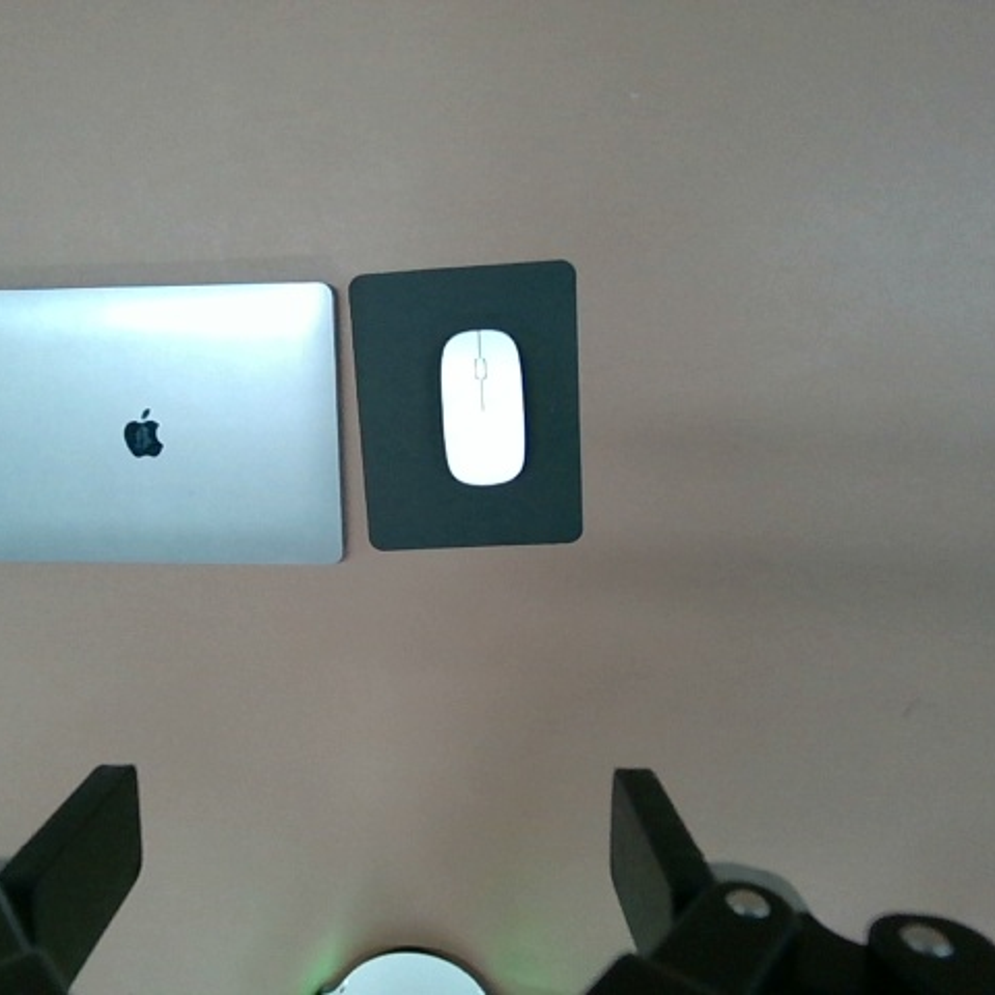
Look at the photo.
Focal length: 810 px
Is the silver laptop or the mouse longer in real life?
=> the silver laptop
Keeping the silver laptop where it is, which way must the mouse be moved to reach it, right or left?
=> left
